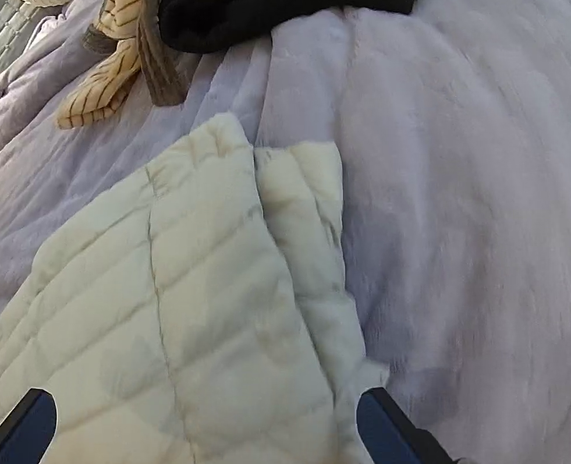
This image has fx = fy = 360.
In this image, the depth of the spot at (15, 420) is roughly 0.07 m.
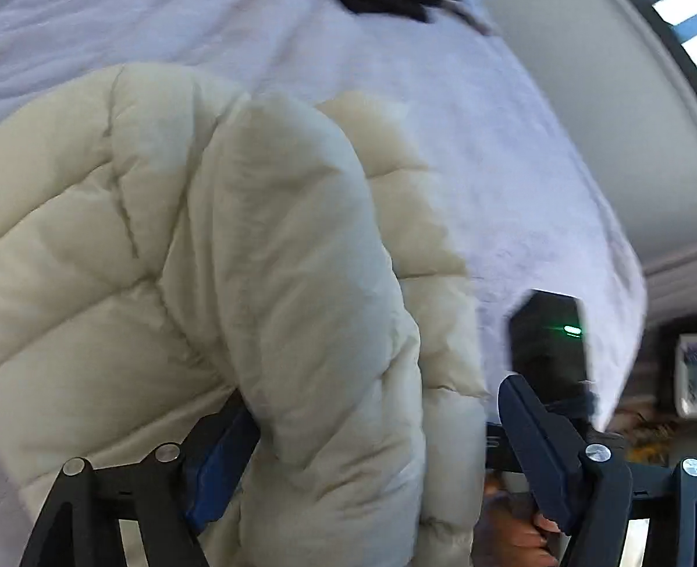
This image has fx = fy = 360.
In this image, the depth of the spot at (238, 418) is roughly 0.09 m.
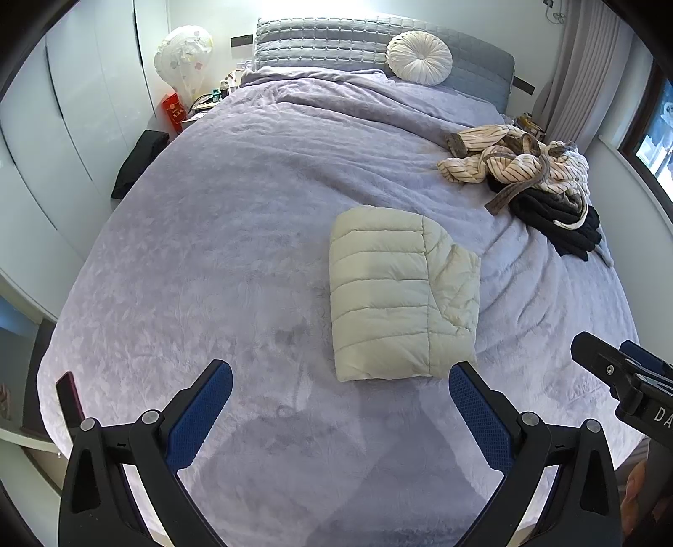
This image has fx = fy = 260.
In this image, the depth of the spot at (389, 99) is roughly 0.96 m.
